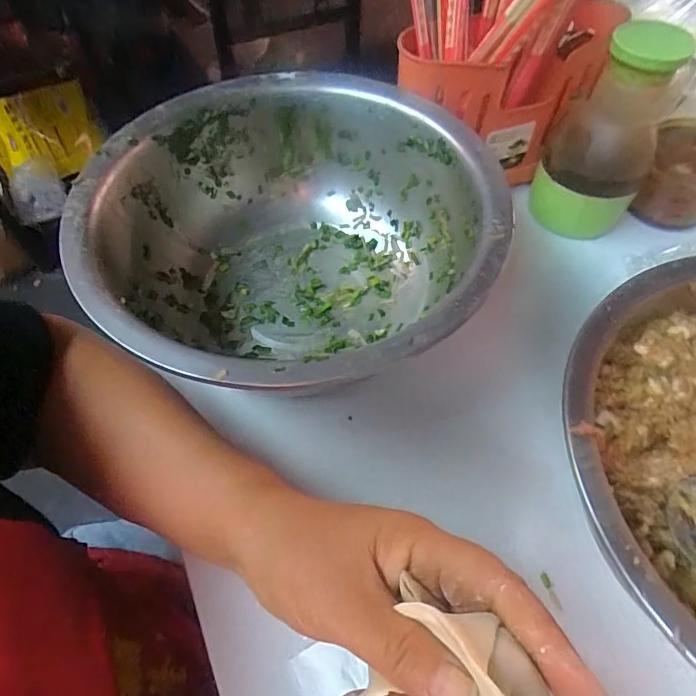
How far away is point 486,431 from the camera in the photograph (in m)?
0.353

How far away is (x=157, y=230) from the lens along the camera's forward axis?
38.7cm

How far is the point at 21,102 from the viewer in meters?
1.290

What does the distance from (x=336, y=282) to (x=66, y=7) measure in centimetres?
102.4

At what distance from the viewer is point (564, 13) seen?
1.150 ft

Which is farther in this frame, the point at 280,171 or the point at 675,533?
the point at 280,171

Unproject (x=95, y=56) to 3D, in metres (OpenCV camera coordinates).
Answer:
(-0.566, -0.653, 1.093)

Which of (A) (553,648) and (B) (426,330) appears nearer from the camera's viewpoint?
(A) (553,648)

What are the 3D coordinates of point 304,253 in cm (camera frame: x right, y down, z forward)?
(-3.8, -8.3, 43.4)

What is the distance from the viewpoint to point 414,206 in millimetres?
411

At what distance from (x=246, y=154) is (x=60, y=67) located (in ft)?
3.272

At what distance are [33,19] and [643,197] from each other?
4.030 feet

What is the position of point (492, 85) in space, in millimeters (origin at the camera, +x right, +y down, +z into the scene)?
(111, -203, 385)

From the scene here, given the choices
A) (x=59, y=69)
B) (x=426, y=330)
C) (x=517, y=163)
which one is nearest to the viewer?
(x=426, y=330)

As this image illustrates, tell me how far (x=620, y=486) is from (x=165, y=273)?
13.74 inches

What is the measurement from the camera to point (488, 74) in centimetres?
37.6

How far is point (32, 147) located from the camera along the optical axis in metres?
1.324

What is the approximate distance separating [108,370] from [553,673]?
28.2cm

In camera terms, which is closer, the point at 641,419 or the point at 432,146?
the point at 641,419

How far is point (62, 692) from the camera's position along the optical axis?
22.7cm

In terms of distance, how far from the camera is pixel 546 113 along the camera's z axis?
0.405 meters

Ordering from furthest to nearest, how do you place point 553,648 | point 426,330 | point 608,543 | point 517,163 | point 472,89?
point 517,163
point 472,89
point 426,330
point 608,543
point 553,648

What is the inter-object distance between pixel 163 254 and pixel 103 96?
109.3 centimetres
